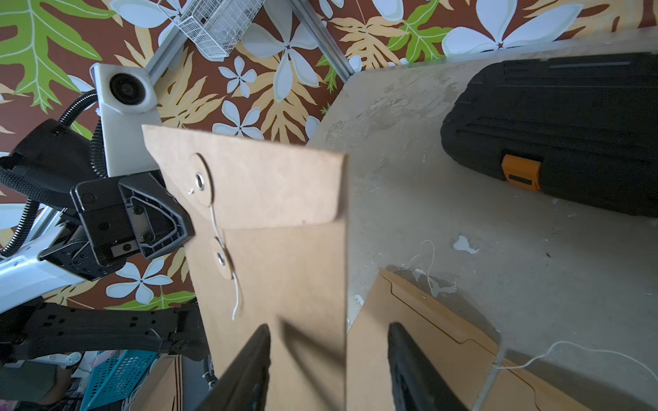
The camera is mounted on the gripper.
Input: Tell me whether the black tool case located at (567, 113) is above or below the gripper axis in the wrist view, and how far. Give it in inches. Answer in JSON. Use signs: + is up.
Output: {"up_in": 2.3}
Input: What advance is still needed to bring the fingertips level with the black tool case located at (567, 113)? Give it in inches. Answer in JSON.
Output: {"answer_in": 8.1}
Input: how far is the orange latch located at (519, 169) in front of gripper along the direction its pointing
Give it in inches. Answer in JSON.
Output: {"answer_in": 7.9}
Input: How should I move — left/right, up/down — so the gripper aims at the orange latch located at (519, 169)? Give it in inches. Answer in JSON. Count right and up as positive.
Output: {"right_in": 8.8, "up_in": 0.1}
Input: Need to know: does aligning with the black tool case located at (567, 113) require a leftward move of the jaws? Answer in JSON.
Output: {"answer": false}
